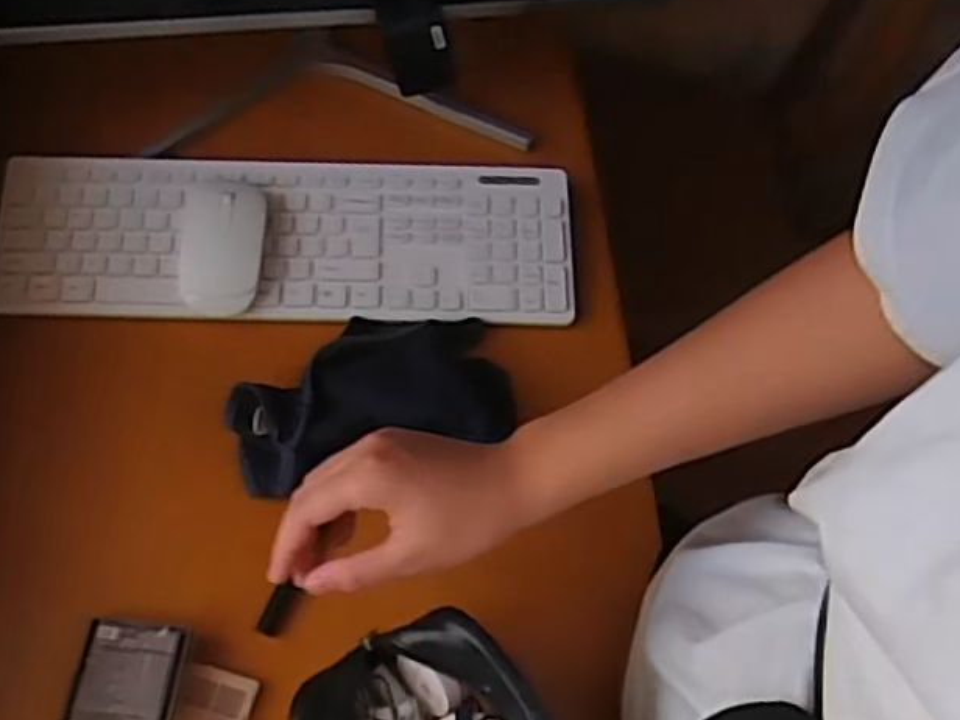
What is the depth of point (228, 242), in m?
0.656
